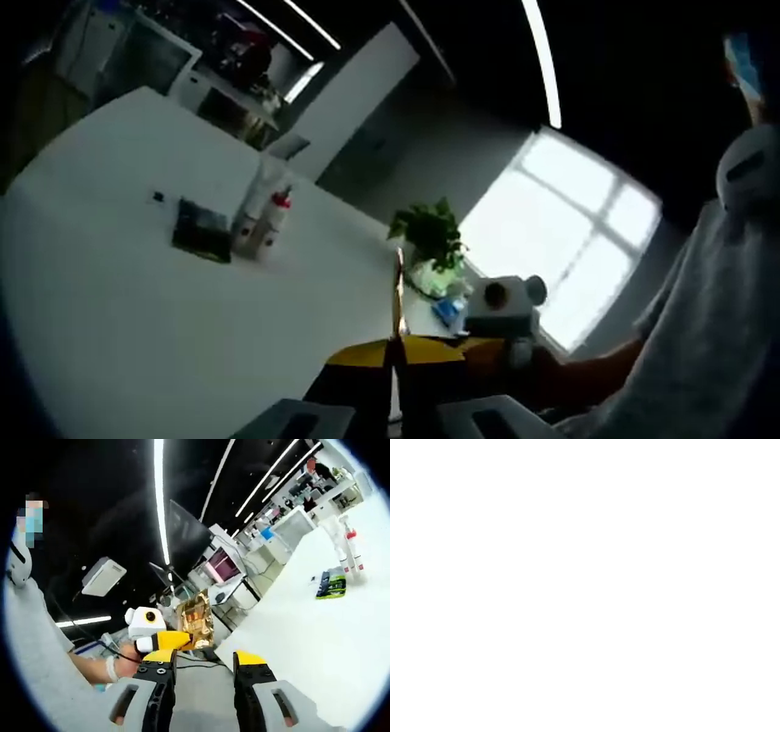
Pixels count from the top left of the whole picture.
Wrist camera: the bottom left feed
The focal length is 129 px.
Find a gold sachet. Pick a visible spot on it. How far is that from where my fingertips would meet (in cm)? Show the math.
Where the fingertips would meet: at (213, 645), depth: about 12.8 cm
Gold sachet: at (196, 615), depth: about 14.7 cm
Ahead = object depth - fingertip depth = 14.7 - 12.8 = 1.9 cm
Right of the fingertips: about -2.0 cm
Down from the fingertips: about -2.8 cm
Total distance = sqrt(ahead^2 + right^2 + down^2) = sqrt(1.9^2 + (-2.0)^2 + (-2.8)^2) = 3.9 cm
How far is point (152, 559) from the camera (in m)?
3.603
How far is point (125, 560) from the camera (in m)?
2.679
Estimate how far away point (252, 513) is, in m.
4.746
